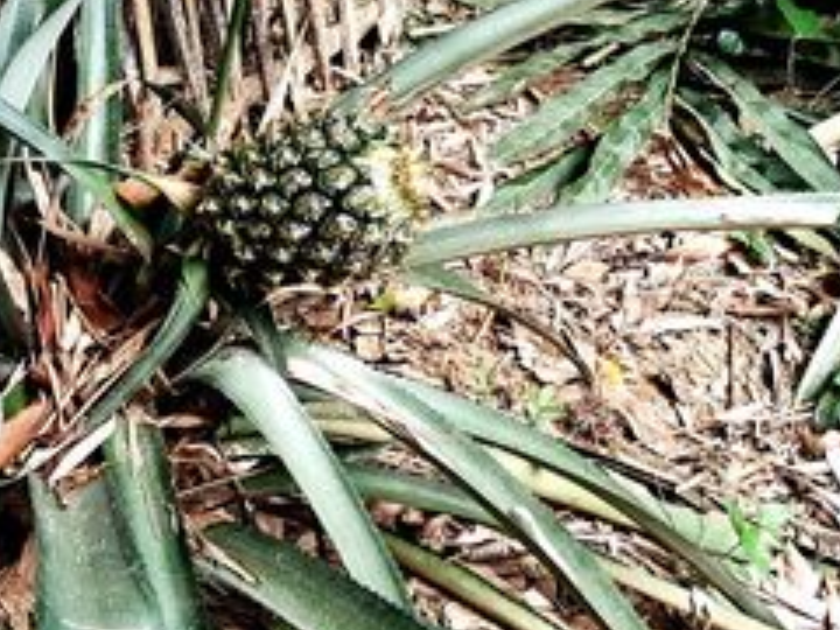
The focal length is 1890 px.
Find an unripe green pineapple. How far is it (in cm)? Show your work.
Location: (309, 204)
Edges: (208, 239), (414, 166)
Apparent span = sqrt((414 - 208)^2 + (239 - 166)^2) = 219 px
Real span ≈ 14.8 cm
Depth = focal length * real span / apparent span = 1890 * 14.8 / 219 = 127.7 cm
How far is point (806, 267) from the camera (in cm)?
197.2
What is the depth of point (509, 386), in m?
1.784
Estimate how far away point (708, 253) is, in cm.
198.4
